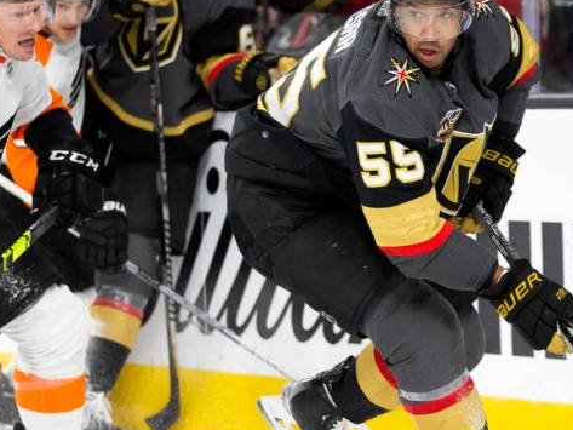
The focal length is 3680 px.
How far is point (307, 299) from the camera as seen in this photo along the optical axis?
7.40 metres

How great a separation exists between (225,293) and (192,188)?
1.02 ft

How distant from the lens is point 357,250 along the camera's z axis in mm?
7304

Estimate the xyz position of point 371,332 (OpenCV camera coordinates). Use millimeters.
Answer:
(165, 229, 7177)

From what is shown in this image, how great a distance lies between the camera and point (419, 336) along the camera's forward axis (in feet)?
23.0

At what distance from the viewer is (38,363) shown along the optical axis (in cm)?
804

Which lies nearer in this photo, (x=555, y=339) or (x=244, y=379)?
(x=555, y=339)

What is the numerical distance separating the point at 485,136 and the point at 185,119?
2837 millimetres

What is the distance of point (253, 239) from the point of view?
7.60 meters

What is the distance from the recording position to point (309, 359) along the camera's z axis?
9678mm

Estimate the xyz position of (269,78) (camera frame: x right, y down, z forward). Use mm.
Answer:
(-45, -359, 9661)

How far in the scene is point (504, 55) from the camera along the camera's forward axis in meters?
7.18

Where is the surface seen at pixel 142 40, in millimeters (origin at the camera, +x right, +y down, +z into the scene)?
(-387, -469, 9891)

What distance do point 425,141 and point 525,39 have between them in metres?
0.82

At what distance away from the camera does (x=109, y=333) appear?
990 centimetres

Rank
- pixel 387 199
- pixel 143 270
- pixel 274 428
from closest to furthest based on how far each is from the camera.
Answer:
pixel 387 199
pixel 274 428
pixel 143 270

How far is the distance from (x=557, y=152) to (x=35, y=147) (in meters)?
1.24

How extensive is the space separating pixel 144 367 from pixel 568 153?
230cm

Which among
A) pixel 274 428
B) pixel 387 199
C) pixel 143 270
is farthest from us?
pixel 143 270

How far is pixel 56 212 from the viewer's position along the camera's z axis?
26.7 ft

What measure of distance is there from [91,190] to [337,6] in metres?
1.91

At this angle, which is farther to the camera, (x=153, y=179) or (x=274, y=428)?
(x=153, y=179)

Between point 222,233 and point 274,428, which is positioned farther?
point 222,233
